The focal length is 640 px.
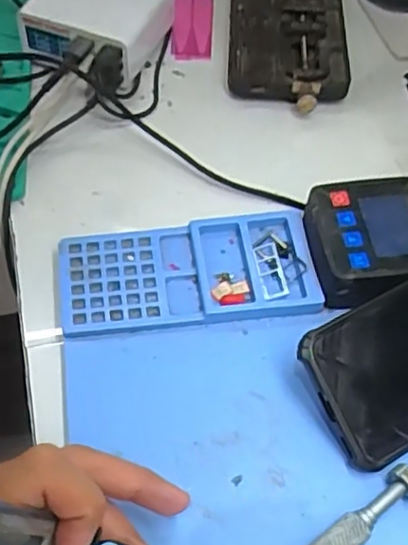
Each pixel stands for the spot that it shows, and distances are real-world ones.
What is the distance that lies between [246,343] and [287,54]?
0.859 ft

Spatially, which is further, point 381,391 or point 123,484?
point 381,391

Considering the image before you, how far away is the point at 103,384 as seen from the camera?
342 mm

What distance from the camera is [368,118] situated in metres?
0.501

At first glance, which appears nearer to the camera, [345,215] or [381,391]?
[381,391]

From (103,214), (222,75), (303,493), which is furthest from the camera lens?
(222,75)

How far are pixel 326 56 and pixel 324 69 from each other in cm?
2.3

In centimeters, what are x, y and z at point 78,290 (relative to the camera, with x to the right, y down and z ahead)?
(-7.3, 1.1, 37.6)

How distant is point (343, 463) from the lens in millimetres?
317

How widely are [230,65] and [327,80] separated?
2.88 inches

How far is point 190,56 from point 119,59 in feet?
0.260

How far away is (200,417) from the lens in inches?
13.06

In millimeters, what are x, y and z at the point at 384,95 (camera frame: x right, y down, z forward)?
(136, -130, 513)

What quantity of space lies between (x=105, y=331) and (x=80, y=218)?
98mm

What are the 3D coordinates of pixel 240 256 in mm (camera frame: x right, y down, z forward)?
(22, -8, 398)

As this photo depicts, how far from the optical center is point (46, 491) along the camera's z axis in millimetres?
218

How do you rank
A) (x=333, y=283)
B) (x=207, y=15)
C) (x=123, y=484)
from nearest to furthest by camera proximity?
1. (x=123, y=484)
2. (x=333, y=283)
3. (x=207, y=15)

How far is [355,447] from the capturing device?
31.7cm

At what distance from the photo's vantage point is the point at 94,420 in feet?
1.078

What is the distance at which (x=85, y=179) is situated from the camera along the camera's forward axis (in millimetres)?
454

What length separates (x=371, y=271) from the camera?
361mm

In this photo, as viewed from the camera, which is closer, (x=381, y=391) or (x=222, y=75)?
(x=381, y=391)

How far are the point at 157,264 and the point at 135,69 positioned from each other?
189mm
